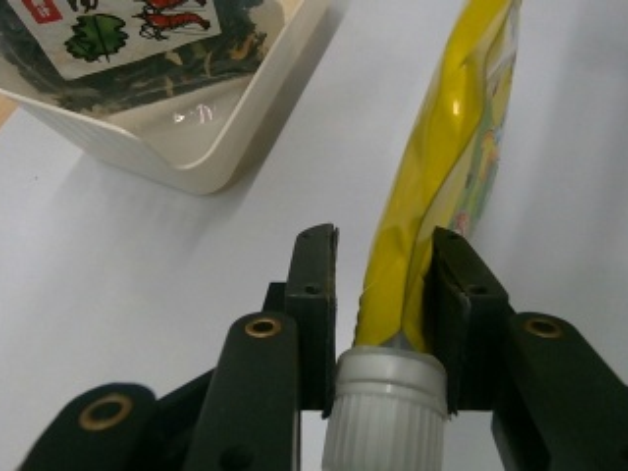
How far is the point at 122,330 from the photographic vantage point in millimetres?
285

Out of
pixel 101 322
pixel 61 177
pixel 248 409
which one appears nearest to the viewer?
pixel 248 409

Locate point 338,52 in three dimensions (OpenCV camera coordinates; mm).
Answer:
(20, -151, 348)

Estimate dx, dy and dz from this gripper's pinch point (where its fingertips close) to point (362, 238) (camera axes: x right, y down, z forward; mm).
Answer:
(18, -6, 173)

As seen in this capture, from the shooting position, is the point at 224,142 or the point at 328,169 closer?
the point at 224,142

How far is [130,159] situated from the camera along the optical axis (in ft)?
0.939

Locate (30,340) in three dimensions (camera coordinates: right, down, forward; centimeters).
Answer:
(-18.9, 7.0, 29.1)

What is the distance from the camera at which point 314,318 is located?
0.078 metres

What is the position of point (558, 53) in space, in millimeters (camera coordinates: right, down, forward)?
(189, -140, 319)

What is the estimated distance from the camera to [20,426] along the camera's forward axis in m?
0.270

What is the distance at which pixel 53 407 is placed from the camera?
0.892 feet

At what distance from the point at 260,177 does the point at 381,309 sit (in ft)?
0.794

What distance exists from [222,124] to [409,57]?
6.17 inches

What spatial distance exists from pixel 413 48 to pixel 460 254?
29.7 centimetres

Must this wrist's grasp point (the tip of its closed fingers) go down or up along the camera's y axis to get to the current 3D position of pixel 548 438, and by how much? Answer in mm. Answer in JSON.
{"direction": "down", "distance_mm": 18}

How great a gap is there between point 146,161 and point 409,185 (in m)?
0.224

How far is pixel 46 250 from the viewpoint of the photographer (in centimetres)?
31.5

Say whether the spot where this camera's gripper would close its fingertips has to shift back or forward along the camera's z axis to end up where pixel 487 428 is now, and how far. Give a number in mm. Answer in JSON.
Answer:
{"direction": "forward", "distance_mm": 120}

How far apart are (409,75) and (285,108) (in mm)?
100

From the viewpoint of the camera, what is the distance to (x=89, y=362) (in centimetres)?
28.0

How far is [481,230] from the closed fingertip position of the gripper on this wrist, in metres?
0.190

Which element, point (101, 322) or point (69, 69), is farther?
point (101, 322)

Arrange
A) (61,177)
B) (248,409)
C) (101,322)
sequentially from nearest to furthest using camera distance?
(248,409) < (101,322) < (61,177)

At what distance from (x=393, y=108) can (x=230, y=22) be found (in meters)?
0.129

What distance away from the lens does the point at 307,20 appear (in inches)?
12.87

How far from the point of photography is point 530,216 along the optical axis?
0.275 meters

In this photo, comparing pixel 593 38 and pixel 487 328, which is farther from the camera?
pixel 593 38
